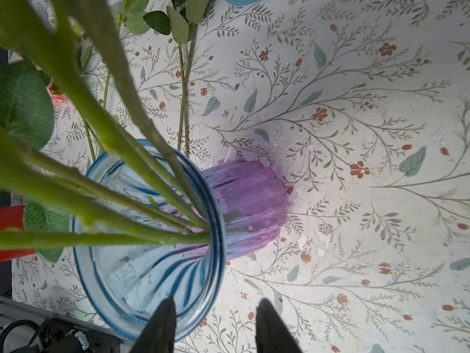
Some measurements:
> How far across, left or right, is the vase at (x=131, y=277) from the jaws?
Left 0.051 meters.
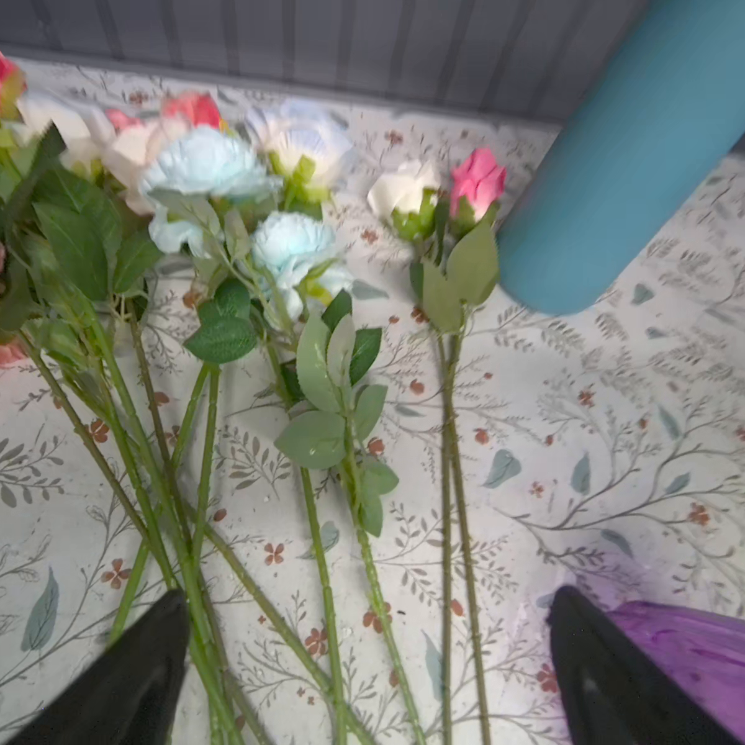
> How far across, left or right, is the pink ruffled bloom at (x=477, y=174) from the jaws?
Right 0.094 meters.
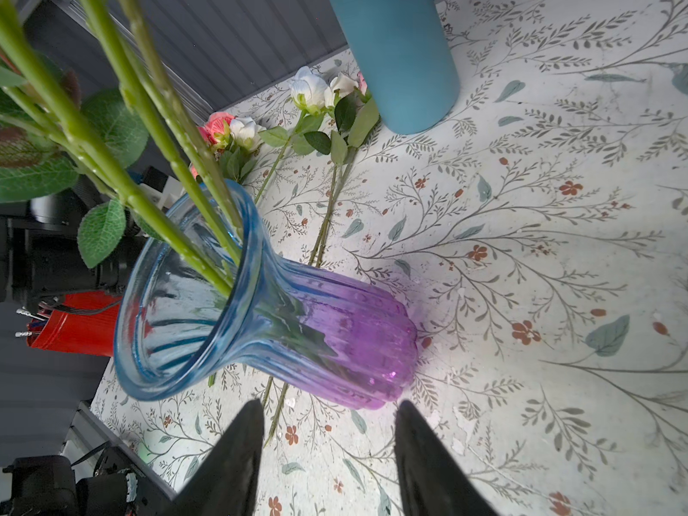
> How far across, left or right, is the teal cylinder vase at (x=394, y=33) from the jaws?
Right 0.066 meters.
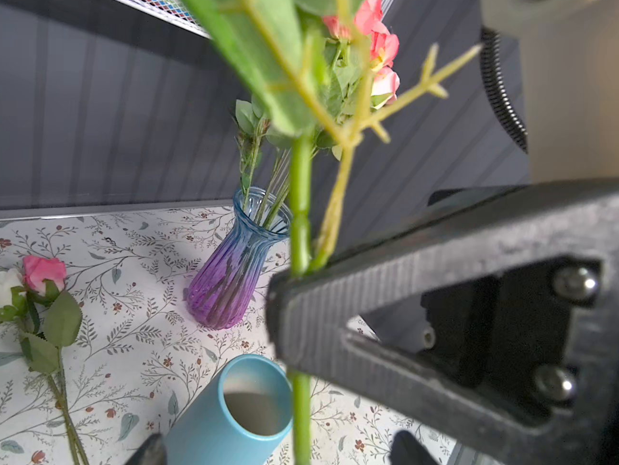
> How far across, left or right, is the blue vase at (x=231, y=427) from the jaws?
Left 0.033 meters.
